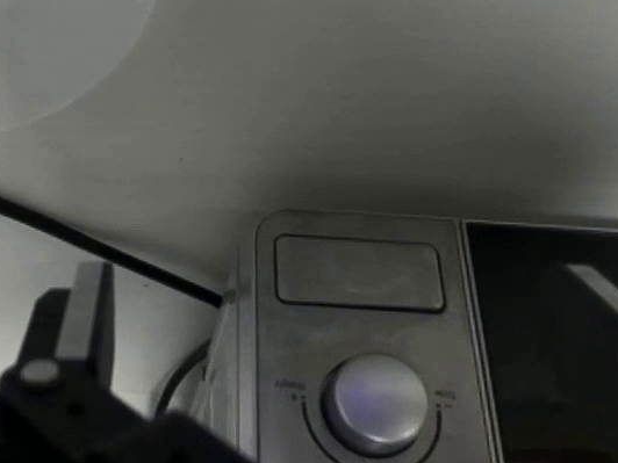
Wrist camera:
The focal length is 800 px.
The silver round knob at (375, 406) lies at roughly 0.262 m from the camera.
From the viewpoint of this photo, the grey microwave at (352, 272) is 0.293 m away.
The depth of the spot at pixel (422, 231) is 0.309 m.
